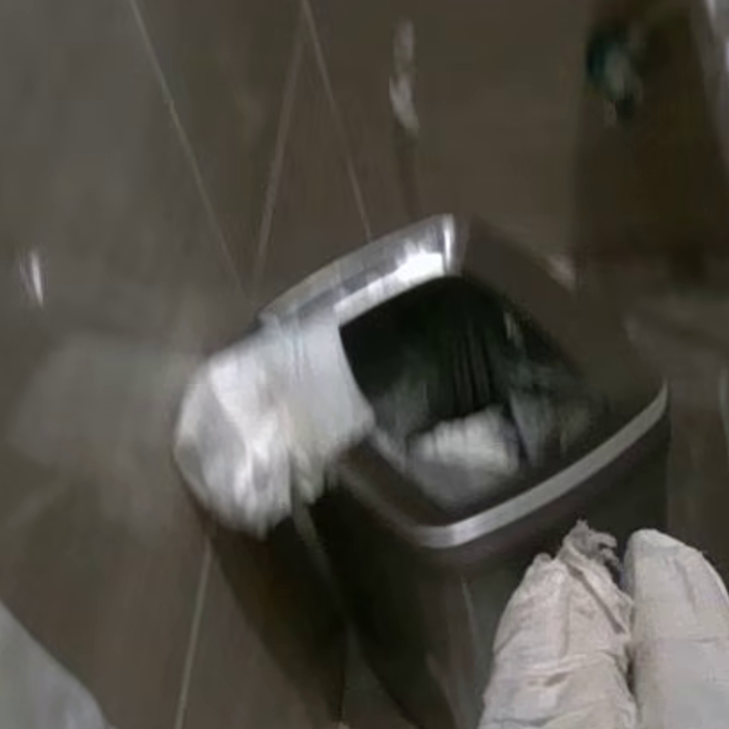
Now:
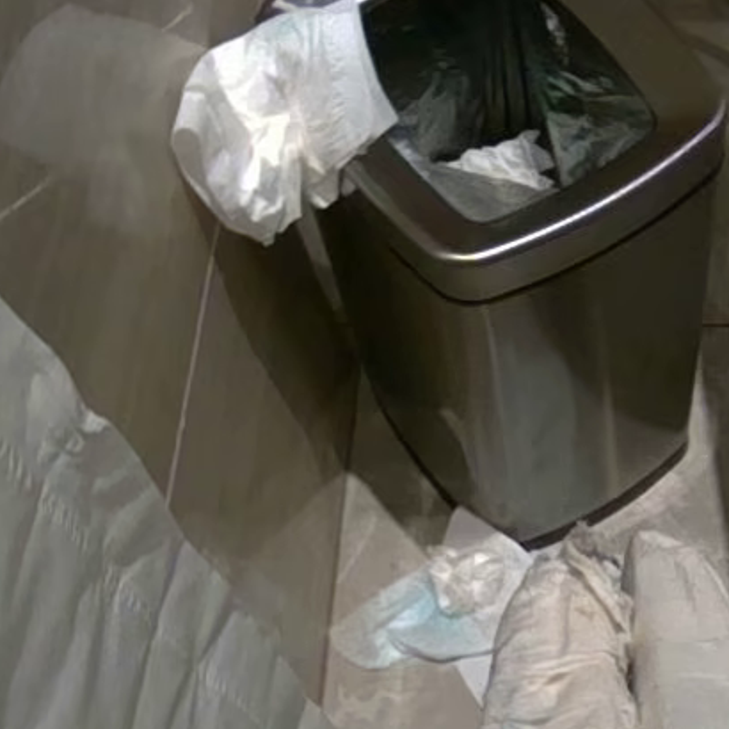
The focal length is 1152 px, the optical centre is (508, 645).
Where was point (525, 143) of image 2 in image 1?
[491, 416]
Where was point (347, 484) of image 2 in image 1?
out of view
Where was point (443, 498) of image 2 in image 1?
out of view
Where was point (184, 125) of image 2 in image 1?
[184, 432]
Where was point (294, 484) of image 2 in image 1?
out of view
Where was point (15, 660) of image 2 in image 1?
out of view
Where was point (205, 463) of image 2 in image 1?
out of view
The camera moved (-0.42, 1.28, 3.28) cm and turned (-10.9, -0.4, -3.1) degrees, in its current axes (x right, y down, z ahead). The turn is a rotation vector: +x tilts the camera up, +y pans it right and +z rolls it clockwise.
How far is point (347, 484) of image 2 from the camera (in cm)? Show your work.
Match in image 1: out of view, so can't triangulate
Estimated depth ≈ 84.7 cm
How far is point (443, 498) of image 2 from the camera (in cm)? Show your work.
Match in image 1: out of view, so can't triangulate
Estimated depth ≈ 82.8 cm
